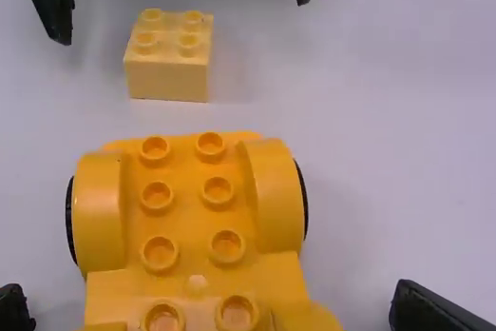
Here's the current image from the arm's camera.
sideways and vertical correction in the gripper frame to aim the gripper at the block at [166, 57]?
left: 0.016 m, up: 0.049 m
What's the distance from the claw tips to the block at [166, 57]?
around 0.090 m
